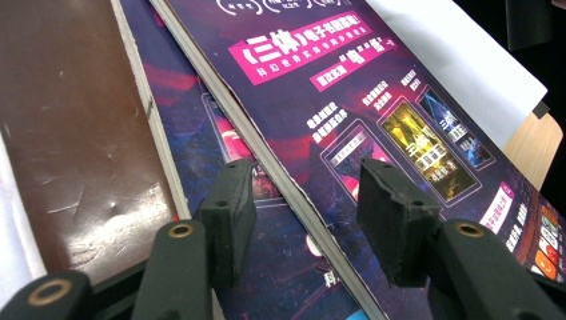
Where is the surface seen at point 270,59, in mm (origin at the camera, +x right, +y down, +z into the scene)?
(-7, -53, 151)

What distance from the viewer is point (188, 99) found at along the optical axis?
0.410ft

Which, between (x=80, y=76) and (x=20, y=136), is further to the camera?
(x=80, y=76)

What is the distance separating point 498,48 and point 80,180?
45.4 cm

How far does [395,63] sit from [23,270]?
22.0cm

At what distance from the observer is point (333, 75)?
16.6 cm

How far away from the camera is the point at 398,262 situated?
74mm

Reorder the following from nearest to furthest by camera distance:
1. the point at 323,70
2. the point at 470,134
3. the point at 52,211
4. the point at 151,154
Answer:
1. the point at 52,211
2. the point at 151,154
3. the point at 323,70
4. the point at 470,134

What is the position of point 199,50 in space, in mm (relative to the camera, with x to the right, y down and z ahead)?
(-38, -50, 132)

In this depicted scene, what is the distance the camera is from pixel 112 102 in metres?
0.123

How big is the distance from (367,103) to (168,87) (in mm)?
106

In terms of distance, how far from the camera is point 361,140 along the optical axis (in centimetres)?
14.7

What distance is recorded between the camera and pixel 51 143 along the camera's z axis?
0.345 ft

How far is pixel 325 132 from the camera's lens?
0.140 meters

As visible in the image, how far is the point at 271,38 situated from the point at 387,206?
4.76 inches

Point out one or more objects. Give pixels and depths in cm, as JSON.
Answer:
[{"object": "brown book", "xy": [67, 134], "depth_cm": 10.9}, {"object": "top purple book", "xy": [374, 86], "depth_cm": 17.7}]

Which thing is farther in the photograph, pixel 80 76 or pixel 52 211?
pixel 80 76

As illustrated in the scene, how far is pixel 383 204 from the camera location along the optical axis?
0.267 feet
